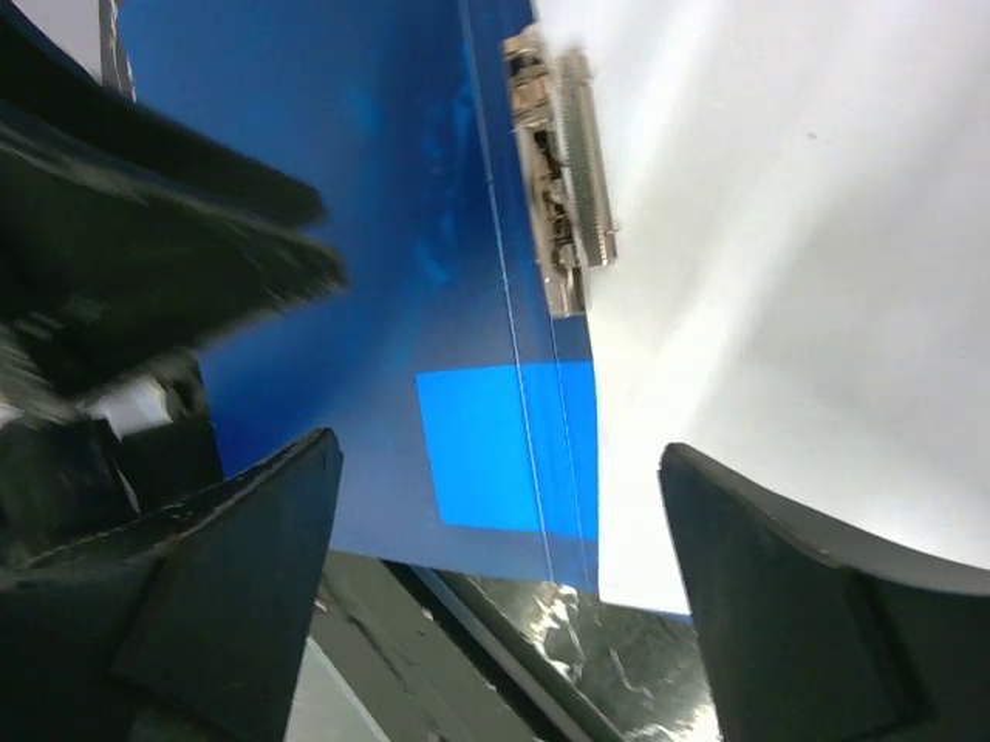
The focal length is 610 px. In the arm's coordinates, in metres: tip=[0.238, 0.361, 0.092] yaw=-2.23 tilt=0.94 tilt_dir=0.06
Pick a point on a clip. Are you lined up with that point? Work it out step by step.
Clip: pixel (560, 170)
Going straight down, the gripper lands at: (641, 399)
Gap right in the image ≈ -0.031 m
Gap up in the image ≈ 0.075 m
Image right, in the arm's axes = (cos(yaw), sin(yaw)) = (cos(-2.23), sin(-2.23)) = (-0.612, -0.790)
Image up, in the arm's axes = (-sin(yaw), cos(yaw)) = (0.790, -0.612)
Move = gap right × image right + gap up × image up = -0.031 × (-0.612, -0.790) + 0.075 × (0.790, -0.612) = (0.078, -0.021) m
New position = tip + move = (0.238, 0.361) + (0.078, -0.021) = (0.316, 0.340) m
Distance to move = √(0.078² + (-0.021)²) = 0.081 m
Lined up (within 0.02 m)? 0.081 ≥ 0.02, so no
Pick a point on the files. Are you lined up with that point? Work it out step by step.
Files: pixel (789, 234)
Going straight down, the gripper lands at: (641, 399)
Gap right in the image ≈ 0.043 m
Gap up in the image ≈ 0.052 m
Image right, in the arm's axes = (cos(yaw), sin(yaw)) = (cos(-2.23), sin(-2.23)) = (-0.612, -0.790)
Image up, in the arm's axes = (-sin(yaw), cos(yaw)) = (0.790, -0.612)
Move = gap right × image right + gap up × image up = 0.043 × (-0.612, -0.790) + 0.052 × (0.790, -0.612) = (0.015, -0.066) m
New position = tip + move = (0.238, 0.361) + (0.015, -0.066) = (0.253, 0.295) m
Distance to move = √(0.015² + (-0.066)²) = 0.068 m
Lined up (within 0.02 m)? 0.068 ≥ 0.02, so no
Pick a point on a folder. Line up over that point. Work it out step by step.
Folder: pixel (356, 234)
Going straight down, the gripper lands at: (641, 399)
Gap right in the image ≈ -0.155 m
Gap up in the image ≈ 0.055 m
Image right, in the arm's axes = (cos(yaw), sin(yaw)) = (cos(-2.23), sin(-2.23)) = (-0.612, -0.790)
Image up, in the arm's axes = (-sin(yaw), cos(yaw)) = (0.790, -0.612)
Move = gap right × image right + gap up × image up = -0.155 × (-0.612, -0.790) + 0.055 × (0.790, -0.612) = (0.138, 0.089) m
New position = tip + move = (0.238, 0.361) + (0.138, 0.089) = (0.376, 0.450) m
Distance to move = √(0.138² + 0.089²) = 0.164 m
Lined up before moving (within 0.02 m)? 0.164 ≥ 0.02, so no
